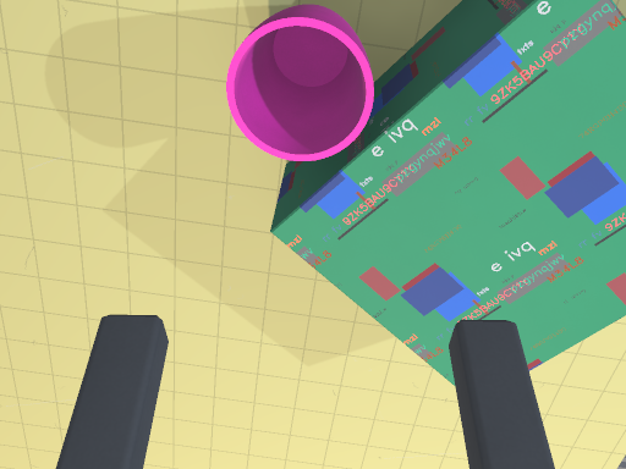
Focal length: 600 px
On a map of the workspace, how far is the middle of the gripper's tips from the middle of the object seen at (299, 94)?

approximately 1.5cm

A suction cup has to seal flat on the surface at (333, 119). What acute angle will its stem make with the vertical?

approximately 84°

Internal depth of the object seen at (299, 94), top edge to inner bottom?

approximately 6.7cm

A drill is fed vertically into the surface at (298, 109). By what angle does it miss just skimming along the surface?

approximately 9°

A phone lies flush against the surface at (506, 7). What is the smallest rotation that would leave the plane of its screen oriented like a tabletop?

approximately 90°

